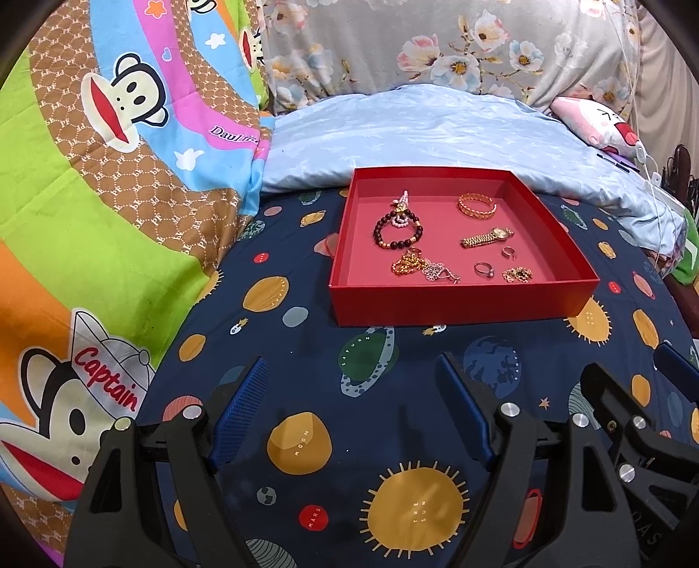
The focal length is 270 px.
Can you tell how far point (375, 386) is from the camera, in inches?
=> about 7.4in
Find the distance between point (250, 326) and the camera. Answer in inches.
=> about 9.5in
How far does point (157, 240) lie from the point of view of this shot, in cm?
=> about 26.4cm
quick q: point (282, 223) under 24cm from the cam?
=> nope
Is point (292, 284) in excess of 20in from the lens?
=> nope
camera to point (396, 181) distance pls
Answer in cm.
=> about 36.6cm
